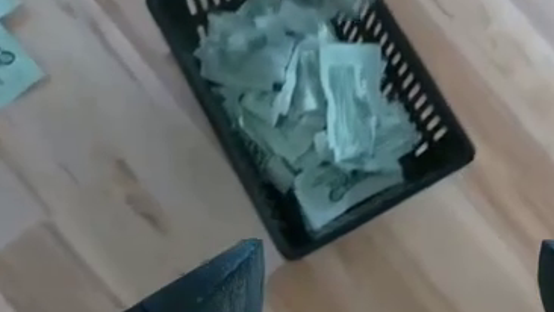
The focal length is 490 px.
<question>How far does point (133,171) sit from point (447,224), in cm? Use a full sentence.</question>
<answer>The segment joining point (447,224) and point (133,171) has a length of 18.6 cm.</answer>
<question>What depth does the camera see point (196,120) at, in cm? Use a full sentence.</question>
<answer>Seen from the camera, point (196,120) lies at a depth of 30.6 cm.</answer>
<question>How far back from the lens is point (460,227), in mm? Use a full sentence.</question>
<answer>From the lens, point (460,227) is about 286 mm away.</answer>
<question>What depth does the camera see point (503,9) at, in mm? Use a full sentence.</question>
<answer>The camera sees point (503,9) at a depth of 326 mm.</answer>
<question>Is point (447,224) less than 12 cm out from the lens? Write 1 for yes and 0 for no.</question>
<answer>0</answer>
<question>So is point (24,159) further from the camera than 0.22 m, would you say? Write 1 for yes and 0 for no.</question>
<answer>1</answer>
